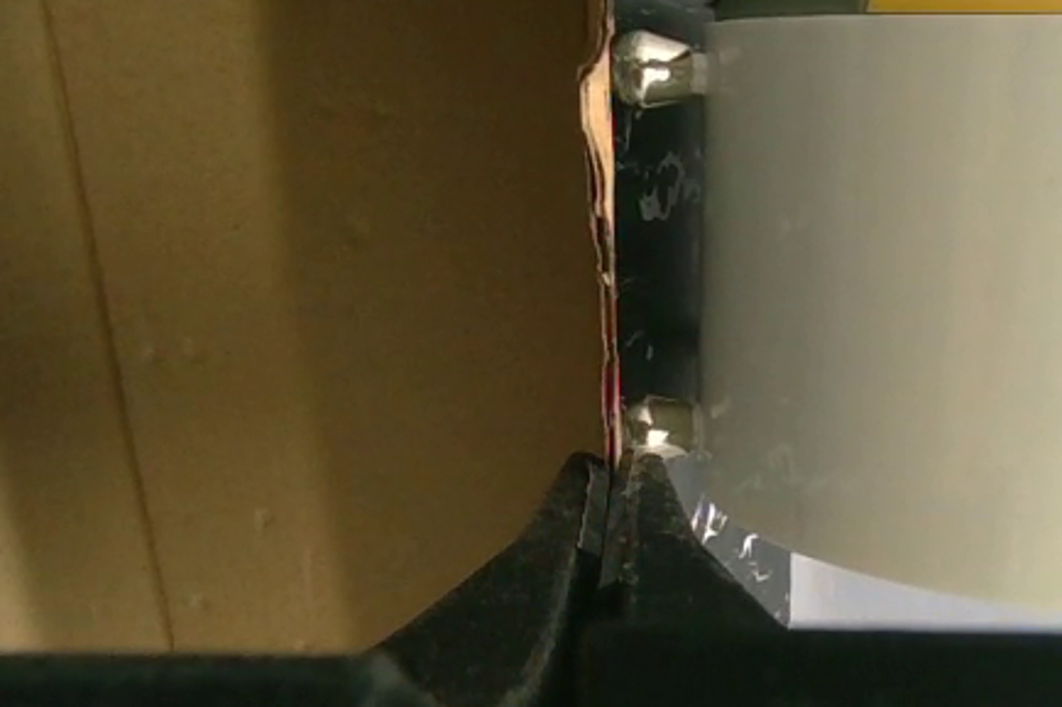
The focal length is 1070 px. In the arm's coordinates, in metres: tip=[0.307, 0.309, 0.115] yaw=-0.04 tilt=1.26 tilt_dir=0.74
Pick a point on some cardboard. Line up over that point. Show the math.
Cardboard: at (121, 338)
Going straight down, the gripper lands at: (132, 420)
Error right in the picture ≈ -0.001 m
Error up in the picture ≈ 0.015 m
Picture right, in the arm's axes = (cos(yaw), sin(yaw)) = (cos(-0.04), sin(-0.04)) = (0.999, -0.040)
Picture up, in the arm's axes = (-sin(yaw), cos(yaw)) = (0.040, 0.999)
Move = error right * picture right + error up * picture up = -0.001 * (0.999, -0.040) + 0.015 * (0.040, 0.999) = (0.000, 0.015) m
New position = tip + move = (0.307, 0.309) + (0.000, 0.015) = (0.307, 0.324) m
Distance to move = sqrt(0.000^2 + 0.015^2) = 0.015 m
Already lined up (within 0.02 m)? 0.015 < 0.02, so yes
